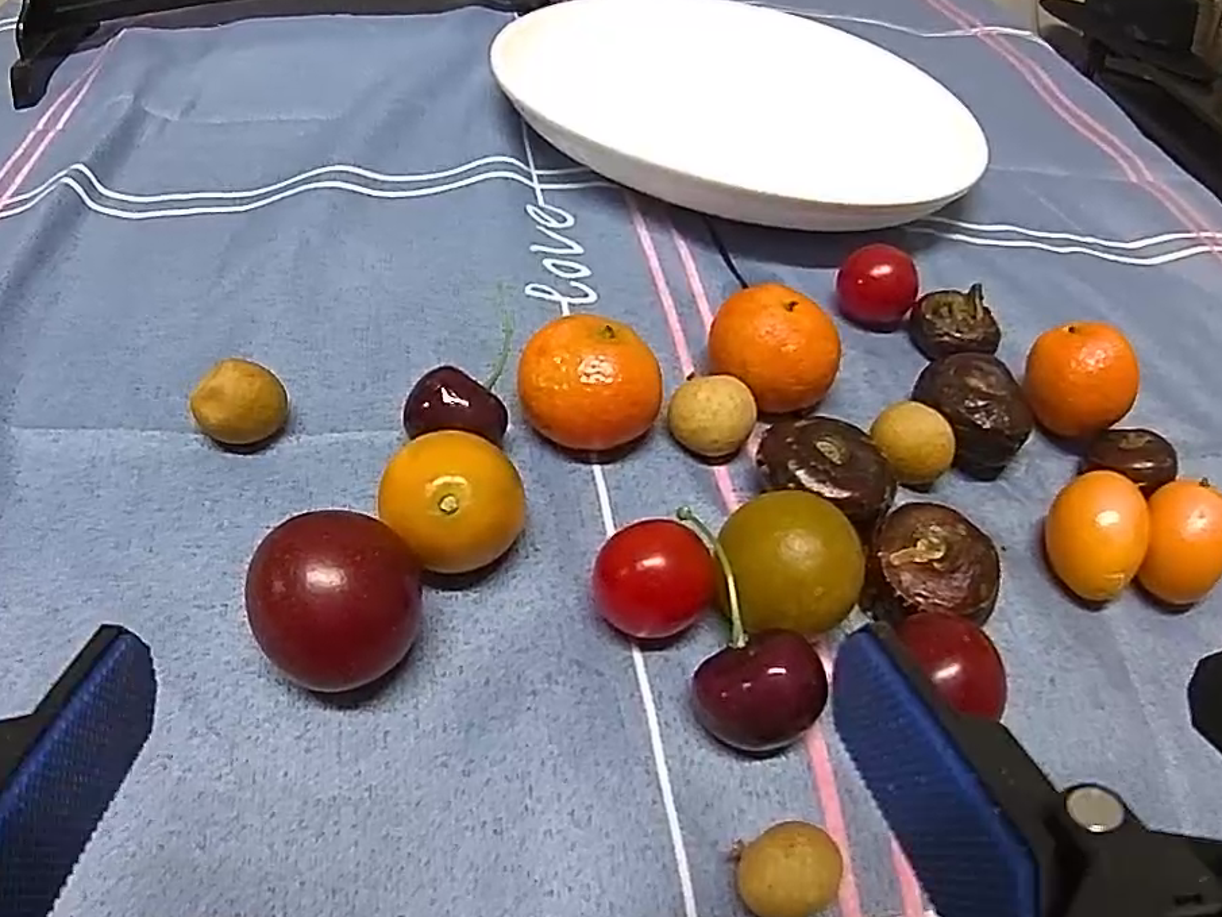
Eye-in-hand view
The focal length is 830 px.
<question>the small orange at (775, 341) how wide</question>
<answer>1.7 inches</answer>
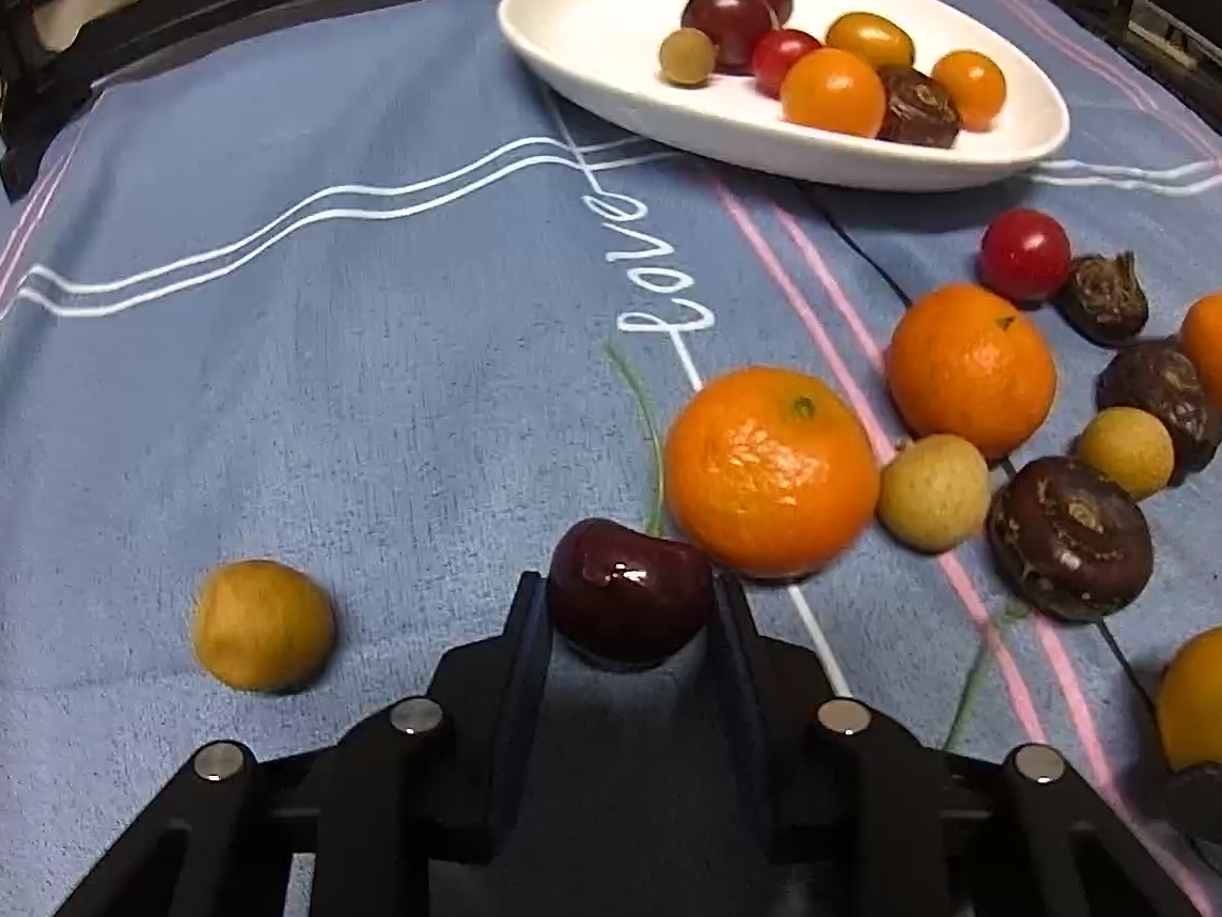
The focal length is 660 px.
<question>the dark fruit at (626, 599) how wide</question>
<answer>1.1 inches</answer>
